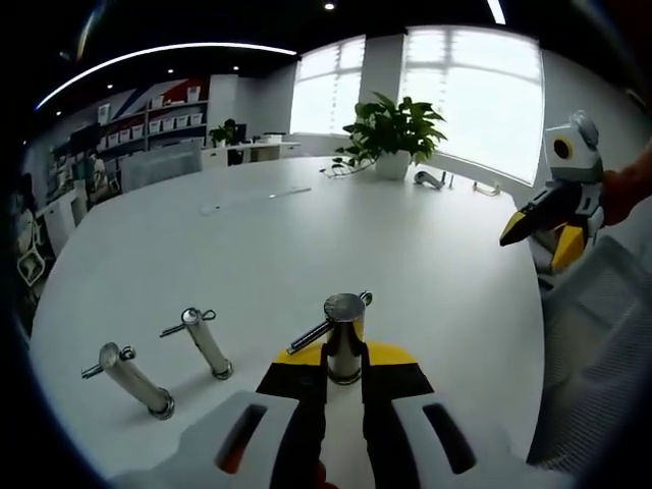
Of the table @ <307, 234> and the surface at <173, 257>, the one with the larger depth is the table @ <307, 234>.
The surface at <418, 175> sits 85 centimeters from the camera.
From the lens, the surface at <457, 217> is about 51 centimeters away.
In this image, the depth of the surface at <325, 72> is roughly 279 centimeters.
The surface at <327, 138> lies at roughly 316 centimeters from the camera.
